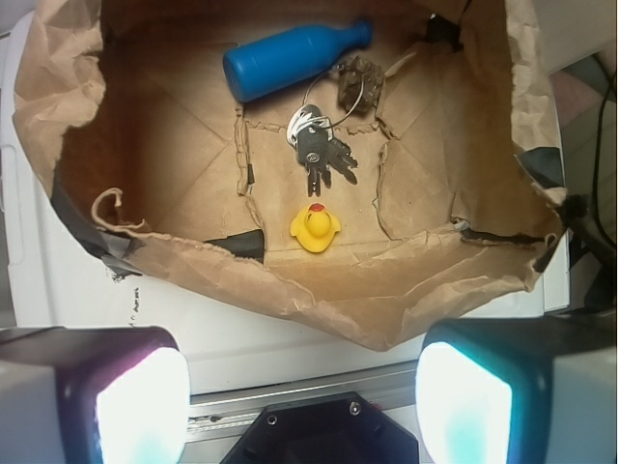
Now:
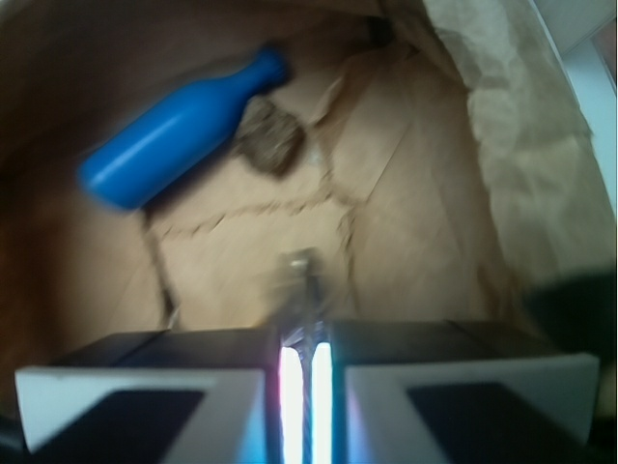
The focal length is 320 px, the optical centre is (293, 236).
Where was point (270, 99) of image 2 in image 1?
[354, 52]
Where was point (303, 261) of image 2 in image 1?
[352, 169]
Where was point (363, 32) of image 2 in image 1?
[421, 30]
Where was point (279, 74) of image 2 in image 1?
[367, 37]
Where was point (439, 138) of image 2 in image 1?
[451, 110]
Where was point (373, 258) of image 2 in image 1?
[396, 177]
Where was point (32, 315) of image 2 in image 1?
[116, 165]
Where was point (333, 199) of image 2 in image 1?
[379, 131]
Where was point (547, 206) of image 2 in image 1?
[534, 119]
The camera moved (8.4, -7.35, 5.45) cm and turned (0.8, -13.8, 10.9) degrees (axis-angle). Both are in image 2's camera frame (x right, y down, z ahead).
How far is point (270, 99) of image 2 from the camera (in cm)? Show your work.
In image 1: (354, 52)
Lens distortion: small
With the camera's turn undone = (354, 52) rotated by (-0.8, 13.8, -10.9) degrees = (399, 30)
Shift in x = 399 - 270 = 129 px
Pixels from centre = 399 - 293 = 106 px
Depth = (focal length * move right - pixels from centre * move ahead) / shift = (320 * 8.4 - 106 * 5.45) / 129 = (2688 - 577.7) / 129 = 2110.3 / 129 = 16.4 cm
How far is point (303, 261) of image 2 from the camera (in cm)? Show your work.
In image 1: (352, 169)
Lens distortion: small
With the camera's turn undone = (352, 169) rotated by (-0.8, 13.8, -10.9) degrees = (421, 151)
Shift in x = 421 - 303 = 118 px
Pixels from centre = 421 - 293 = 128 px
Depth = (focal length * move right - pixels from centre * move ahead) / shift = (320 * 8.4 - 128 * 5.45) / 118 = (2688 - 697.6) / 118 = 1990.4 / 118 = 16.9 cm
